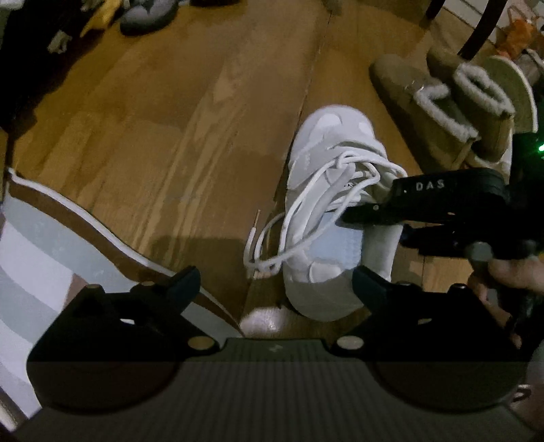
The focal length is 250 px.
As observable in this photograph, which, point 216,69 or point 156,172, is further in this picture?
point 216,69

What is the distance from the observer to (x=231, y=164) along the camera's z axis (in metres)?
0.287

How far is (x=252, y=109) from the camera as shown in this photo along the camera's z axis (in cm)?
31.7

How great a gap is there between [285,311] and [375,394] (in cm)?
20.8

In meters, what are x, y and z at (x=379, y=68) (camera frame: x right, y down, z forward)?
(0.191, -0.273, 0.374)

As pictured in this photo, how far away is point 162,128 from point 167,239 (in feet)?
0.485

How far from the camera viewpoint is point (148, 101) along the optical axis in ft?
0.989

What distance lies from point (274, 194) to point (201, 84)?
0.204 metres

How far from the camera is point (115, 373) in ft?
0.152

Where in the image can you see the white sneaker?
(333, 190)

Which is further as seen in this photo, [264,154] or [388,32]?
[388,32]

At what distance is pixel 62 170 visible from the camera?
0.251 m

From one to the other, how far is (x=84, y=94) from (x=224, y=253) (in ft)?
1.175

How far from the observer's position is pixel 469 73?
245 mm

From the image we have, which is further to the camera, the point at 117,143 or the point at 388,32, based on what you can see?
the point at 388,32

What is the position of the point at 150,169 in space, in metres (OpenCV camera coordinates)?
(-0.145, -0.059, 0.271)

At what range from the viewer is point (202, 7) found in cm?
40.5

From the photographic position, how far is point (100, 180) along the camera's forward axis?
0.257 m

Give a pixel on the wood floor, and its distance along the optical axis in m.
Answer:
[170,118], 0.296 m
